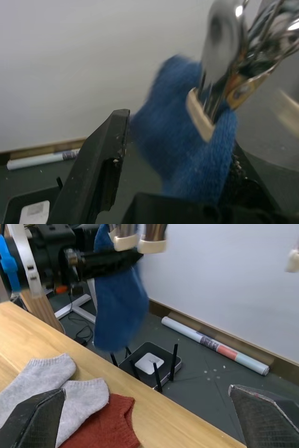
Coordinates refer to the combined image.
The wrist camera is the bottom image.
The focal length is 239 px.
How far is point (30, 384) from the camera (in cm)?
35.9
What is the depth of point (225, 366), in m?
1.145
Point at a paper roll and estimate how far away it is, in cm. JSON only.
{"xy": [212, 344], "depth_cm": 119.5}
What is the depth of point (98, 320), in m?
0.297
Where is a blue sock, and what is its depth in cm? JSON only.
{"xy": [117, 296], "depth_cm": 27.4}
